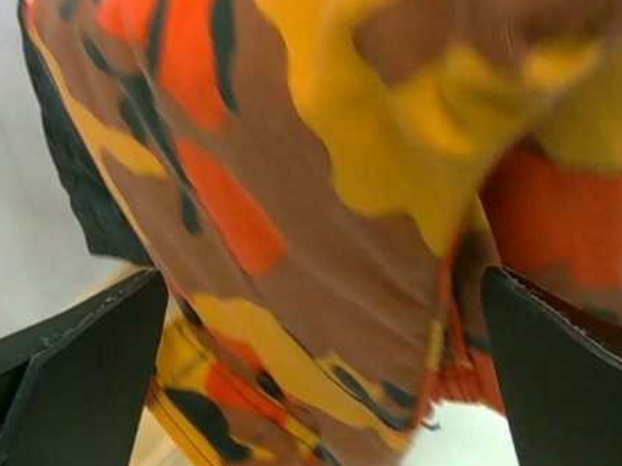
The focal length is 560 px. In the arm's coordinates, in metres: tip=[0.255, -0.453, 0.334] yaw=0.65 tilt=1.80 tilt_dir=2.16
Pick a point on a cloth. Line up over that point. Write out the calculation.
Cloth: at (353, 126)
Going straight down, the gripper lands at: (348, 363)
Offset right in the image ≈ 0.018 m
Offset up in the image ≈ -0.001 m
Image right, in the arm's axes = (cos(yaw), sin(yaw)) = (cos(0.65), sin(0.65)) = (0.796, 0.605)
Image up, in the arm's axes = (-sin(yaw), cos(yaw)) = (-0.605, 0.796)
Move = offset right × image right + offset up × image up = 0.018 × (0.796, 0.605) + (-0.001) × (-0.605, 0.796) = (0.015, 0.010) m
New position = tip + move = (0.255, -0.453) + (0.015, 0.010) = (0.270, -0.443) m
Distance to move = √(0.015² + 0.010²) = 0.018 m
Already lined up (within 0.02 m)? 0.018 < 0.02, so yes
